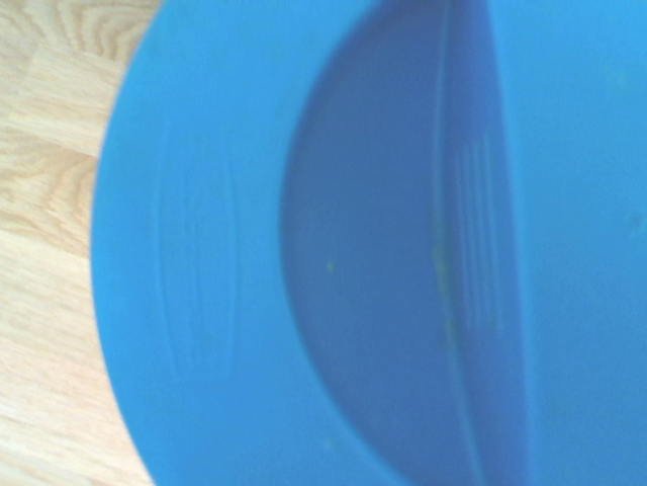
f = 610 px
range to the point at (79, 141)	0.320 m
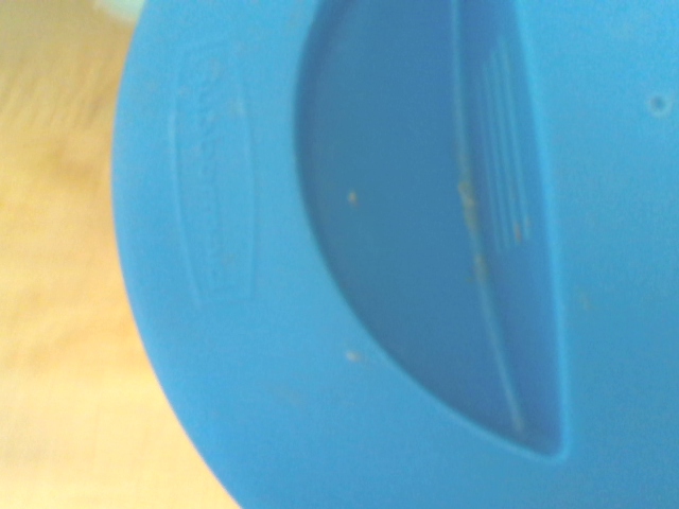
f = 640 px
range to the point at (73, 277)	0.390 m
